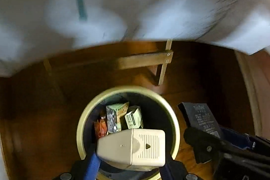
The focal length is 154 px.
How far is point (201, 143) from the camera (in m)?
0.106
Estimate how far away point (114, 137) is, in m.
0.098
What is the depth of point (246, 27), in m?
0.100
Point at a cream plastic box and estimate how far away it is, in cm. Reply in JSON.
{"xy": [134, 148], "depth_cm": 9.0}
